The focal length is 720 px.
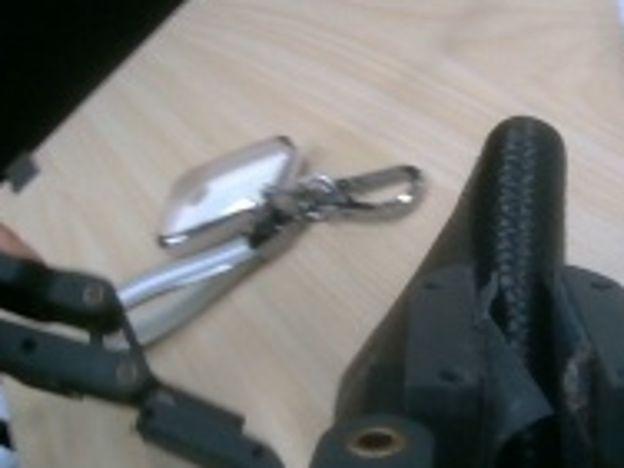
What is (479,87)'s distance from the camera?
26.6 cm

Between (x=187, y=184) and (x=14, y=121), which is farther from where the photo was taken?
(x=14, y=121)

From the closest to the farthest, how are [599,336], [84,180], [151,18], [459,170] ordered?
[599,336] < [459,170] < [84,180] < [151,18]

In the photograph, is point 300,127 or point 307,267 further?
point 300,127

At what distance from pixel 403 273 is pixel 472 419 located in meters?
0.16

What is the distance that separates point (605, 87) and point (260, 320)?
0.471ft

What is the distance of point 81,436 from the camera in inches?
11.52

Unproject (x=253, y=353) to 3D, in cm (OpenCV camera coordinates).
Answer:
(-1.9, 4.2, 25.7)

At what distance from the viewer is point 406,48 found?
0.32 m

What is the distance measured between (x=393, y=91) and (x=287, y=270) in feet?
0.29

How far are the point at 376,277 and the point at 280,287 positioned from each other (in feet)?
0.15

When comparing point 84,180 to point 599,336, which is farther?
point 84,180

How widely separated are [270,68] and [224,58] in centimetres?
5.5

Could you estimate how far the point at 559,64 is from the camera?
0.25 meters

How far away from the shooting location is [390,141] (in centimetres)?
28.2

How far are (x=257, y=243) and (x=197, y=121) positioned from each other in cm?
13.6

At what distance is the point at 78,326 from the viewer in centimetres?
18.7

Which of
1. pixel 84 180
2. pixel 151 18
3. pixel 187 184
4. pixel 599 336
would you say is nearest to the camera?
pixel 599 336

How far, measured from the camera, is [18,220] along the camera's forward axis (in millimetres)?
470

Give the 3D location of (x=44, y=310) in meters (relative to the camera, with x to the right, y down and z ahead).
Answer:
(-0.063, 0.019, 0.186)

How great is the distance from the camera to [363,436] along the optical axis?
2.78 inches

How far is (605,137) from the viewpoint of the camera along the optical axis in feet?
0.70

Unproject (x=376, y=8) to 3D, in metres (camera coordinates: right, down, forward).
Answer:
(0.033, -0.108, 0.354)
